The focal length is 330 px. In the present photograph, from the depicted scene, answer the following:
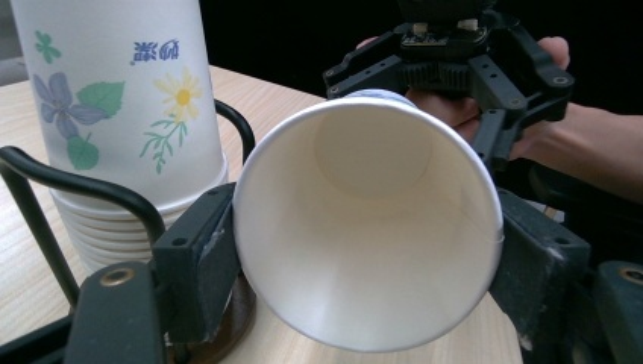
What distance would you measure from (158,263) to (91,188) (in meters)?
0.061

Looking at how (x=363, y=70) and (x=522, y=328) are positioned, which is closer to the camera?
(x=522, y=328)

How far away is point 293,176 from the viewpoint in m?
0.109

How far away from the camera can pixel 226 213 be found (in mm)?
82

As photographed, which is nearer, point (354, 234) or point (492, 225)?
point (492, 225)

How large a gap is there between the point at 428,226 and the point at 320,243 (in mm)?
35

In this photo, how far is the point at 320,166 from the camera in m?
0.134

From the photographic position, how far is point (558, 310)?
6.5cm

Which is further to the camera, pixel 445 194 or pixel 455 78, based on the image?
pixel 455 78

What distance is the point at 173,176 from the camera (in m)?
0.127

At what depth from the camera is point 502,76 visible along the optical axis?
0.160 meters

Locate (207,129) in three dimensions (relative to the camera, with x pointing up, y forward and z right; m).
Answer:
(0.022, 0.135, -0.047)

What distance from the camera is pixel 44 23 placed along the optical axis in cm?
9.4

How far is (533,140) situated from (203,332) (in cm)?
28.6

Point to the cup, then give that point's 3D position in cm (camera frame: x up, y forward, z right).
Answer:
(367, 228), at (-1.7, 12.1, 1.7)

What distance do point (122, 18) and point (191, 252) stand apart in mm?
78

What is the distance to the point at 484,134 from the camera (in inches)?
5.41

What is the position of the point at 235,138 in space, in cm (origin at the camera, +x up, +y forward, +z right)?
(5.3, 40.1, -10.5)
